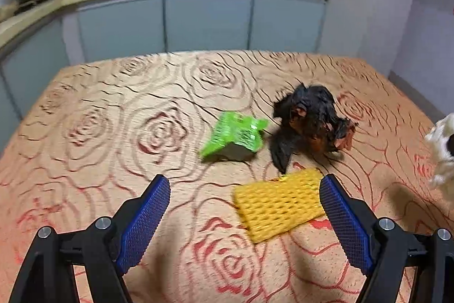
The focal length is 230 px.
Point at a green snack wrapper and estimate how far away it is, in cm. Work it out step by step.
Location: (236, 138)
Endpoints: (212, 133), (262, 145)
Span in pixels = √((262 − 212)² + (145 − 133)²) = 51 px
True span ≈ 4.7 cm
Distance from the camera = focal length × true span / span in pixels = 230 × 4.7 / 51 = 21.2 cm
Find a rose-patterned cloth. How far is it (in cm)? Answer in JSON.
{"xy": [107, 126], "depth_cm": 22.7}
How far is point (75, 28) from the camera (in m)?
0.67
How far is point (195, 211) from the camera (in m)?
0.17
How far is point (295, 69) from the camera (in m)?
0.38
